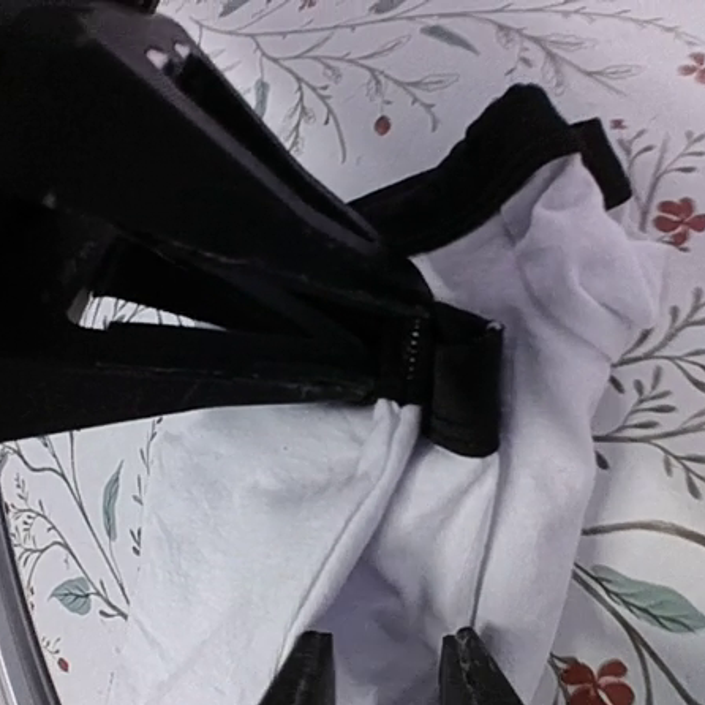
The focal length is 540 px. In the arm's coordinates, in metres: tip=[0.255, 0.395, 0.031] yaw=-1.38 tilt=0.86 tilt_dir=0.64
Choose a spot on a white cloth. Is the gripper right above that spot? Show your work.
White cloth: at (305, 517)
Going straight down, the gripper lands at: (413, 640)
Error right in the image ≈ -0.024 m
Error up in the image ≈ 0.027 m
Image right, in the arm's axes = (cos(yaw), sin(yaw)) = (cos(-1.38), sin(-1.38)) = (0.190, -0.982)
Image up, in the arm's axes = (-sin(yaw), cos(yaw)) = (0.982, 0.190)
Move = error right × image right + error up × image up = -0.024 × (0.190, -0.982) + 0.027 × (0.982, 0.190) = (0.022, 0.029) m
New position = tip + move = (0.255, 0.395) + (0.022, 0.029) = (0.277, 0.424) m
Distance to move = √(0.022² + 0.029²) = 0.036 m
Lined up (within 0.02 m)? 0.036 ≥ 0.02, so no
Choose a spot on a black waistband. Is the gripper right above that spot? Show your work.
Black waistband: at (446, 201)
Going straight down, the gripper lands at: (413, 640)
Error right in the image ≈ 0.016 m
Error up in the image ≈ 0.095 m
Image right, in the arm's axes = (cos(yaw), sin(yaw)) = (cos(-1.38), sin(-1.38)) = (0.190, -0.982)
Image up, in the arm's axes = (-sin(yaw), cos(yaw)) = (0.982, 0.190)
Move = error right × image right + error up × image up = 0.016 × (0.190, -0.982) + 0.095 × (0.982, 0.190) = (0.096, 0.002) m
New position = tip + move = (0.255, 0.395) + (0.096, 0.002) = (0.351, 0.397) m
Distance to move = √(0.096² + 0.002²) = 0.096 m
Lined up (within 0.02 m)? 0.096 ≥ 0.02, so no
